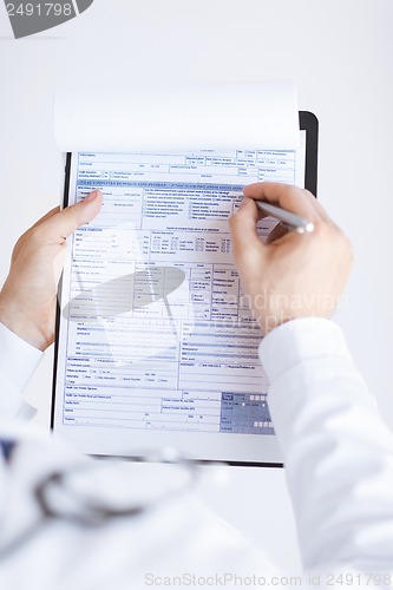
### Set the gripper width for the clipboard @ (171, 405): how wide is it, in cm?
23.9 cm.

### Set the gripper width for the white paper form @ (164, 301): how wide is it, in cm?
16.9 cm.

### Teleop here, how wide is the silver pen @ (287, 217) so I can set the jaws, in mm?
12 mm.

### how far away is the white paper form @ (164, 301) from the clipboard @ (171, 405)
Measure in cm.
9.5 cm.

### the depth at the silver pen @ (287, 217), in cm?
87.9 cm.

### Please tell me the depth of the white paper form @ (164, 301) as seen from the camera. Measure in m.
0.970 m.

